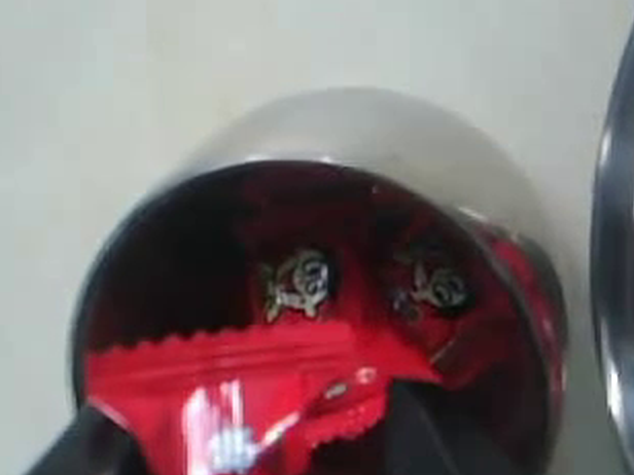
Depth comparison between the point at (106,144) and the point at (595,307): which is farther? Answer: point at (106,144)
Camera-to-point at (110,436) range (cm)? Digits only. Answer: 10
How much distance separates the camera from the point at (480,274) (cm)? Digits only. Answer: 18
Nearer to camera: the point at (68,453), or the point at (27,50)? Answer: point at (68,453)
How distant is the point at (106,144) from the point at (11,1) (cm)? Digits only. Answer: 4
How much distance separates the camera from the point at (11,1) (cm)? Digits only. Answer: 22
